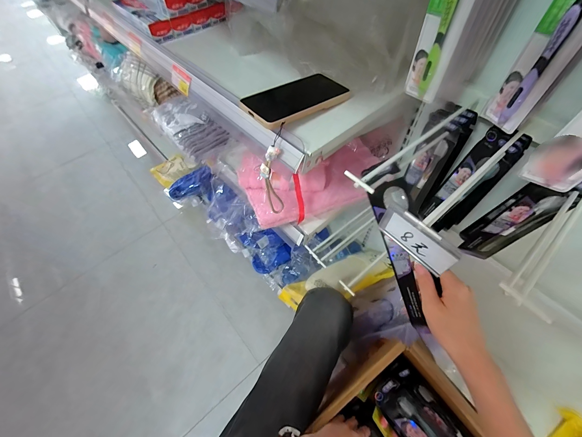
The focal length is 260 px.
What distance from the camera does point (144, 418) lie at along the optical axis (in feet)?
2.911

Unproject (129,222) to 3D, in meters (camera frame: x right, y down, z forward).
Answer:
(-0.806, 0.021, 1.287)

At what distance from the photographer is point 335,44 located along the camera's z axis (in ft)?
1.400

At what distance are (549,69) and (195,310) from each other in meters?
1.125

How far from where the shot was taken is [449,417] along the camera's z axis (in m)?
0.488

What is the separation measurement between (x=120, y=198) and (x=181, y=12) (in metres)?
1.035

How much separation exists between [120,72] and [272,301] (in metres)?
0.909

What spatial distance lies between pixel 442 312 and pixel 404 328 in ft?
1.888

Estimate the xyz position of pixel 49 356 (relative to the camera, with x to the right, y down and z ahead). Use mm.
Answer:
(-908, 519, 967)

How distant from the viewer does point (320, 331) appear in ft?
1.531

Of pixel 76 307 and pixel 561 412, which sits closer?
pixel 561 412

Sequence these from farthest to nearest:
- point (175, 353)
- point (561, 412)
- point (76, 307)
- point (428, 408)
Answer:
point (76, 307) → point (175, 353) → point (561, 412) → point (428, 408)

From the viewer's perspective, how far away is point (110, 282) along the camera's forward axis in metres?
1.116

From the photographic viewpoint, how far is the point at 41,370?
3.108 ft

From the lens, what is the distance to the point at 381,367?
0.419 metres

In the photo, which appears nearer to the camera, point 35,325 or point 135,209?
point 35,325

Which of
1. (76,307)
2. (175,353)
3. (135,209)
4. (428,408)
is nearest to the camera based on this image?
(428,408)

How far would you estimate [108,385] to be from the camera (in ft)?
3.048

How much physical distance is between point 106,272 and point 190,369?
0.573 meters

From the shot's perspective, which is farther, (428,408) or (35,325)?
(35,325)

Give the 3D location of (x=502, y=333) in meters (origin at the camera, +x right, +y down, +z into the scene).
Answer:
(0.748, 0.408, 0.912)

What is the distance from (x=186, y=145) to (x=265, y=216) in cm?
27.9

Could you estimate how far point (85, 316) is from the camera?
105.3 cm
